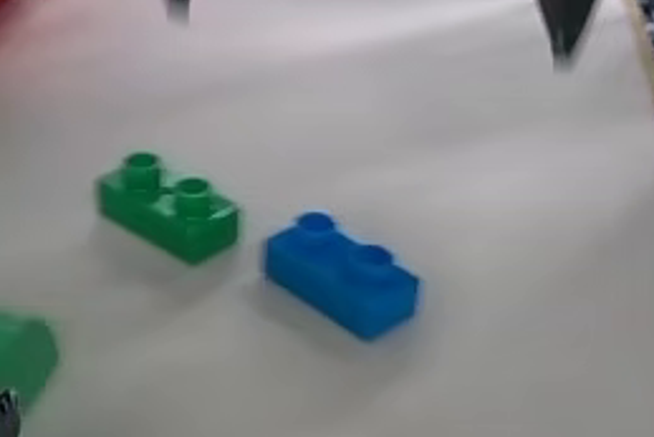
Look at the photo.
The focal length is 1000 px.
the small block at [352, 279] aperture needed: 1.6 centimeters
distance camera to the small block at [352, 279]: 19.9 centimeters
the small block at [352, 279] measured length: 3.4 centimeters
